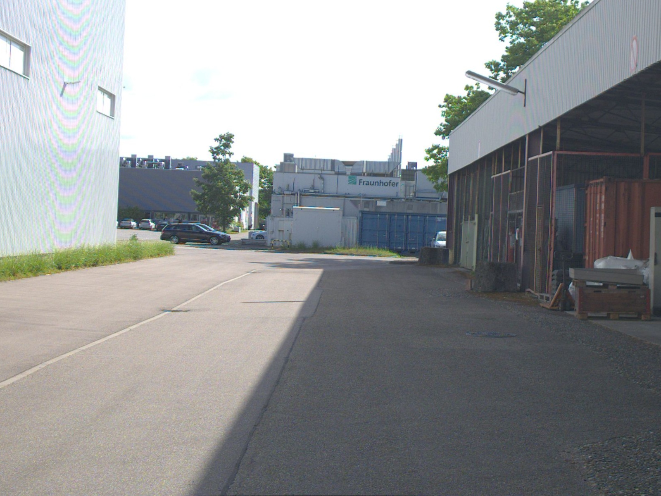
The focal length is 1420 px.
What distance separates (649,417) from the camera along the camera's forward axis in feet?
38.6

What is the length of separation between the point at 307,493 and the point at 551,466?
76.6 inches

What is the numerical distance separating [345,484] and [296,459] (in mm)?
1054

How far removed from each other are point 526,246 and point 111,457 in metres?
30.2

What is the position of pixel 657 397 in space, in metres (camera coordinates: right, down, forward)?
(3.06, 1.39, 13.32)

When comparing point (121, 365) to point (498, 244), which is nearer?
point (121, 365)

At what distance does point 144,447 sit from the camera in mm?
9594

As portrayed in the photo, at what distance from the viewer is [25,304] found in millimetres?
24541

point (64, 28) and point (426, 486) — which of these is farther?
point (64, 28)

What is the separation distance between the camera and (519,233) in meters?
40.9

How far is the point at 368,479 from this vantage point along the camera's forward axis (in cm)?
868

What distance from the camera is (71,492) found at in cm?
824

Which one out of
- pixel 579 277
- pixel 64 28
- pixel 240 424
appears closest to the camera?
pixel 240 424

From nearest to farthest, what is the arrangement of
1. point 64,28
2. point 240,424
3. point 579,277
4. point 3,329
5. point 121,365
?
point 240,424 < point 121,365 < point 3,329 < point 579,277 < point 64,28

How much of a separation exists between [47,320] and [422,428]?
450 inches

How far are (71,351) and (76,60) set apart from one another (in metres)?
33.3

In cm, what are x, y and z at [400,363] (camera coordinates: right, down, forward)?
(78, 128, 1581)

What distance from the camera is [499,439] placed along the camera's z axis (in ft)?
33.8

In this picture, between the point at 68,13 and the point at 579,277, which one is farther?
the point at 68,13

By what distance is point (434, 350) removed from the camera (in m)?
17.7

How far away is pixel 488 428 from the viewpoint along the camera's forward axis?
10935 millimetres

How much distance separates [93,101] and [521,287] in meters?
23.4

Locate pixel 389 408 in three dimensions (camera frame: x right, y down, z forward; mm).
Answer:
(506, 1356, 12068)
